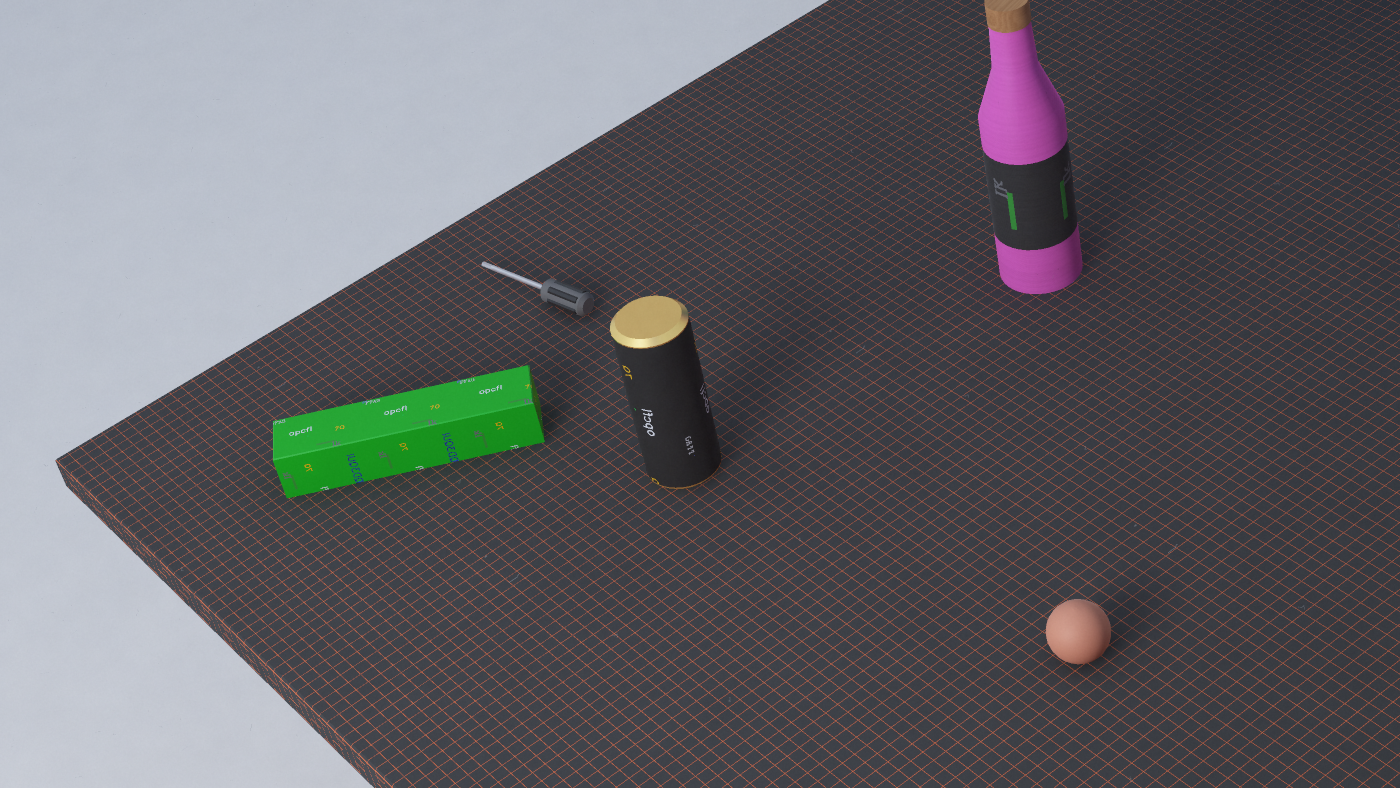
Is the ball near (1078, 631) nearer than 0.9m to the camera or not?

no

For the log: distance between the screwdriver near (556, 292) and the box near (407, 431) in m?

0.19m

Quick one: depth of the box near (407, 431) in m?

1.95m

what depth is the spot at pixel (1304, 662) at
Give it in m.

1.68m

What distance is the screwdriver near (556, 292) from the camera at in m?

2.07m

